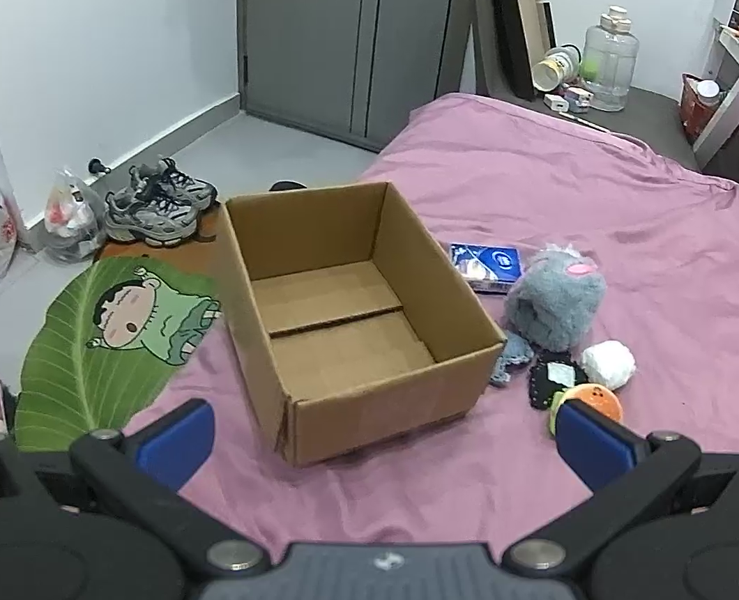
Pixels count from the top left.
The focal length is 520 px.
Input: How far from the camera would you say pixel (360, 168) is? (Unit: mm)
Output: Around 1551 mm.
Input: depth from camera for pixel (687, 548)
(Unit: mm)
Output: Around 54 mm.
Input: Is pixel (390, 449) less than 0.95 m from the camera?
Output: Yes.
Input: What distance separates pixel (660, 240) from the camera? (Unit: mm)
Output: Around 593 mm.
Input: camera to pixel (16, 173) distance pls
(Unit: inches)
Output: Around 41.1 in.
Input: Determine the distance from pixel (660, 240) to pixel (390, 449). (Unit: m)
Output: Around 0.455 m.
